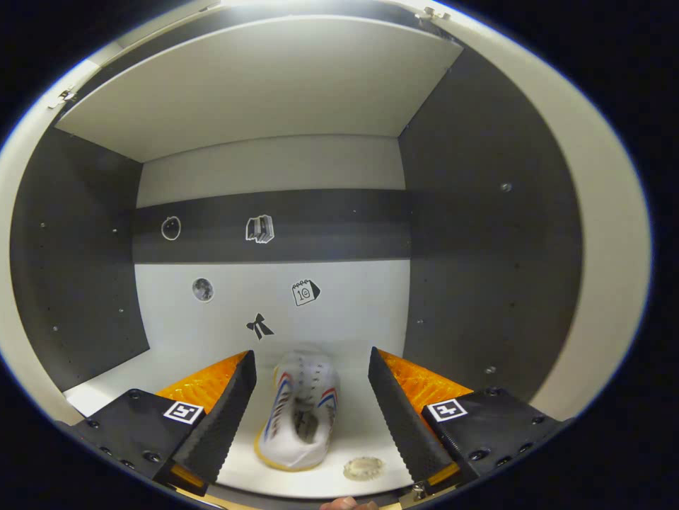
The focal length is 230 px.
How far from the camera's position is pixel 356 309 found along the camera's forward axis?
0.338 m

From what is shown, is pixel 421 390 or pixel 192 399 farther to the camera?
pixel 421 390

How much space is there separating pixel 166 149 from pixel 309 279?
36.9cm

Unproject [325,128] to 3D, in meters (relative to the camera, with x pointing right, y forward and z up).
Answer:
(-0.016, 0.307, 0.228)

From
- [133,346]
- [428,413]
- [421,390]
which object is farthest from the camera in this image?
[133,346]

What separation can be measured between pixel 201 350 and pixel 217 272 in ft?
0.566

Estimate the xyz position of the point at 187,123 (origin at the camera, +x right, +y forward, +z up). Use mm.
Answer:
(-209, 214, 219)

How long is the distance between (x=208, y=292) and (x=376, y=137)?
41.1cm

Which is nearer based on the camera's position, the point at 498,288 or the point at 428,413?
the point at 428,413

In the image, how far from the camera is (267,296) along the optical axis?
32.3 centimetres

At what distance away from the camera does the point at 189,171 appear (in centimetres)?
30.5

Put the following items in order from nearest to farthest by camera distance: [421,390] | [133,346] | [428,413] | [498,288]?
[428,413], [421,390], [498,288], [133,346]

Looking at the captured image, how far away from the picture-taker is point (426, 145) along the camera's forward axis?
0.250 metres

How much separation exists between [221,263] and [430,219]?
0.313 m

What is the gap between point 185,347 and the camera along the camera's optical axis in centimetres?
30.8

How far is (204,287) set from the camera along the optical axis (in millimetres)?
312

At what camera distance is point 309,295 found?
33.0 centimetres

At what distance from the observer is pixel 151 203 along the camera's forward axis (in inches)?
11.64

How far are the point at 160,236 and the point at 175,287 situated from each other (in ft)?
0.355

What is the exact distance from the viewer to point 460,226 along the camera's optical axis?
0.682 feet

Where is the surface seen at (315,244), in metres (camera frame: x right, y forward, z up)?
(-0.035, 0.330, 0.018)

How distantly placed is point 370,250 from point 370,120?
0.229 meters

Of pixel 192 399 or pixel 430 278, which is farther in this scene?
pixel 430 278
